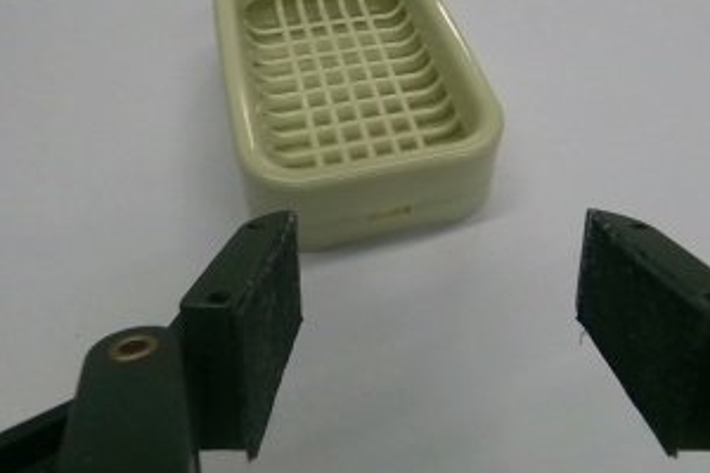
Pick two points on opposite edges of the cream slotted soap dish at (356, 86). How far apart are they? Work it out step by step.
Physical size ≈ 8.3 cm
Edges: (231, 115), (477, 65)
Size in the image = √((477 − 231)² + (115 − 65)²) = 251 px
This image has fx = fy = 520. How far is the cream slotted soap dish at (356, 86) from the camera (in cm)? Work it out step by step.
Distance from the camera = focal length × physical size ÷ size in the image = 520 × 8.3 ÷ 251 = 17.2 cm
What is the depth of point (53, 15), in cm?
23.4
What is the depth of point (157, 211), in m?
0.176
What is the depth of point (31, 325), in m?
0.151
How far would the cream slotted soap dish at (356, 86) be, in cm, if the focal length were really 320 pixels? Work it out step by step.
Distance from the camera = focal length × physical size ÷ size in the image = 320 × 8.3 ÷ 251 = 10.6 cm
